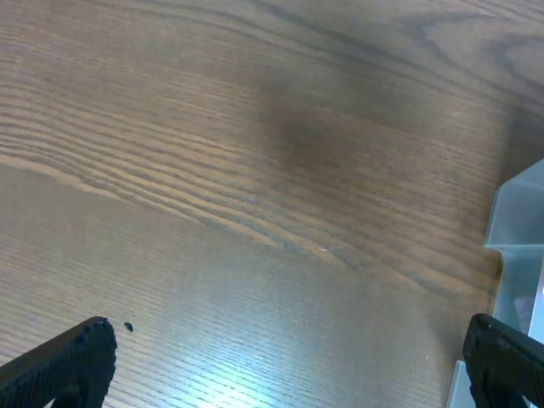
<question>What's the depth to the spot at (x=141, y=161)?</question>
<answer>roughly 365 mm</answer>
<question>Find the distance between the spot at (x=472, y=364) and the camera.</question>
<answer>roughly 79 mm</answer>
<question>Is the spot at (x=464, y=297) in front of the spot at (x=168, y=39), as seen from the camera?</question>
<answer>yes</answer>
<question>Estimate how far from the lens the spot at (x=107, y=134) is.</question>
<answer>roughly 372 mm</answer>
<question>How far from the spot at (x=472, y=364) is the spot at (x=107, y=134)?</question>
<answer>roughly 375 mm</answer>
